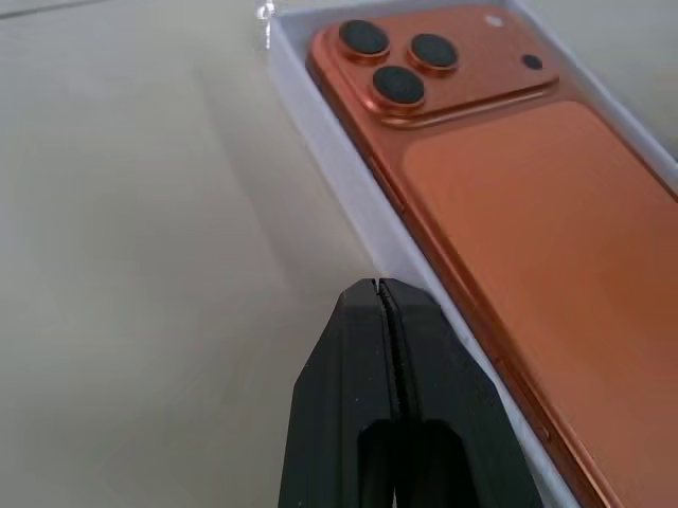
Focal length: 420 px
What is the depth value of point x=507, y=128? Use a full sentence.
The camera sees point x=507, y=128 at a depth of 11.2 cm.
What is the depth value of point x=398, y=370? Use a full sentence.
The camera sees point x=398, y=370 at a depth of 6.5 cm.
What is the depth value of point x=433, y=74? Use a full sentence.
The camera sees point x=433, y=74 at a depth of 11.3 cm.
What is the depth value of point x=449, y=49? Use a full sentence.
The camera sees point x=449, y=49 at a depth of 11.8 cm.
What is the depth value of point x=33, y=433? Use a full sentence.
The camera sees point x=33, y=433 at a depth of 7.8 cm.
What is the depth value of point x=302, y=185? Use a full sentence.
The camera sees point x=302, y=185 at a depth of 11.8 cm.
